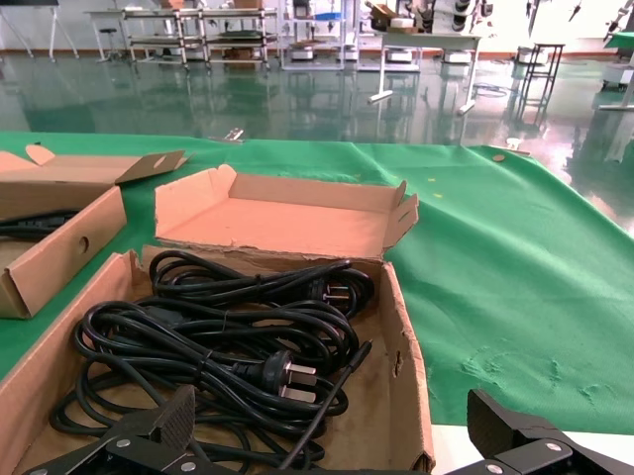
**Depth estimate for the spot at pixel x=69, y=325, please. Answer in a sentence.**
The camera sees the spot at pixel x=69, y=325 at a depth of 273 mm.

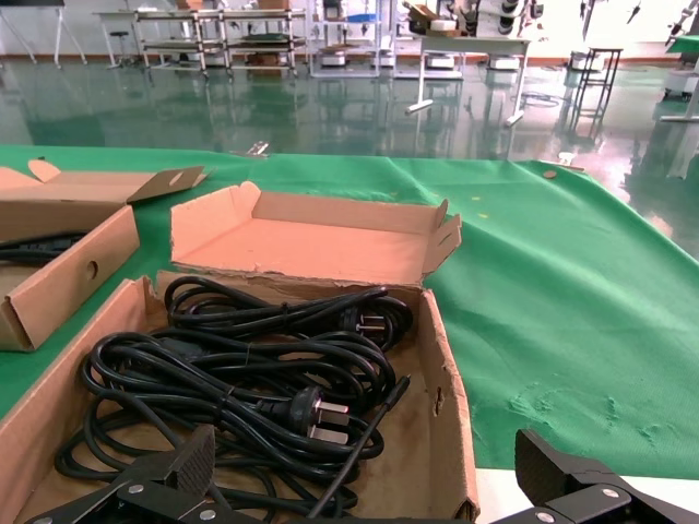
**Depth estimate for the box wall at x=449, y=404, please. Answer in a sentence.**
The camera sees the box wall at x=449, y=404 at a depth of 235 mm.

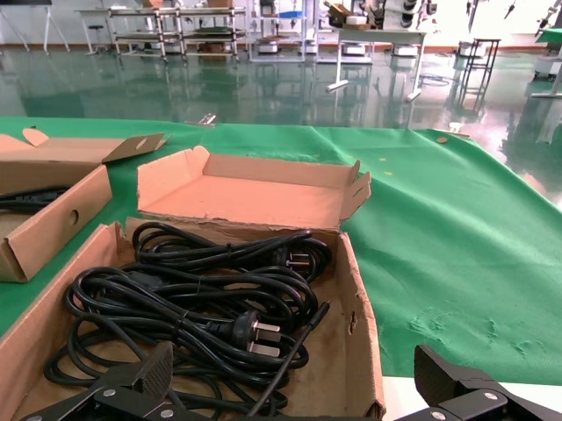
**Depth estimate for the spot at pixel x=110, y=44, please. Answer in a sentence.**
The camera sees the spot at pixel x=110, y=44 at a depth of 5222 mm.

